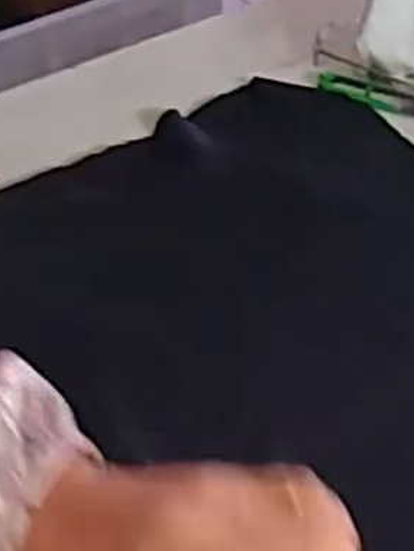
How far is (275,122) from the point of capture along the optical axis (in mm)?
784

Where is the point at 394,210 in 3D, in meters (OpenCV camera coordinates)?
(0.128, -0.045, 0.665)

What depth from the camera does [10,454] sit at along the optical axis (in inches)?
14.89

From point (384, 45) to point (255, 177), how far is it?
0.580 feet

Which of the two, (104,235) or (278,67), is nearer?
(104,235)

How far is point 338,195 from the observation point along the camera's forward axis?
684mm

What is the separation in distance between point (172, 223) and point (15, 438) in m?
0.328

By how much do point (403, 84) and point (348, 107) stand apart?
48 mm

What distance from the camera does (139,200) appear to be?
704 mm

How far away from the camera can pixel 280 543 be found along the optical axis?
1.086 ft

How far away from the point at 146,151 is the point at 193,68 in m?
0.120

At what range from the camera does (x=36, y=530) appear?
14.40 inches

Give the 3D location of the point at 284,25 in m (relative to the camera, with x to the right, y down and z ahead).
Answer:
(0.070, -0.225, 0.868)

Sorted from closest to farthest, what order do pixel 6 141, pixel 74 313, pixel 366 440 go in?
pixel 366 440 < pixel 74 313 < pixel 6 141

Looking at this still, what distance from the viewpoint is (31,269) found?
0.685m

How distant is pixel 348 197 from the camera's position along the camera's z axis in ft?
2.241

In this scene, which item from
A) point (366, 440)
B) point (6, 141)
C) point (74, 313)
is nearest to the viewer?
point (366, 440)

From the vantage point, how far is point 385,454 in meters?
0.571

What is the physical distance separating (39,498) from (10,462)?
0.018 m

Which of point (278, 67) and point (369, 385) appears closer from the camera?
point (369, 385)

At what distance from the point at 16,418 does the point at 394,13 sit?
20.37 inches

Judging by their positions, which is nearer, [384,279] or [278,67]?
[384,279]

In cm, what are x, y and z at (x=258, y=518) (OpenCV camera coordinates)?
(1.7, 8.2, 33.8)
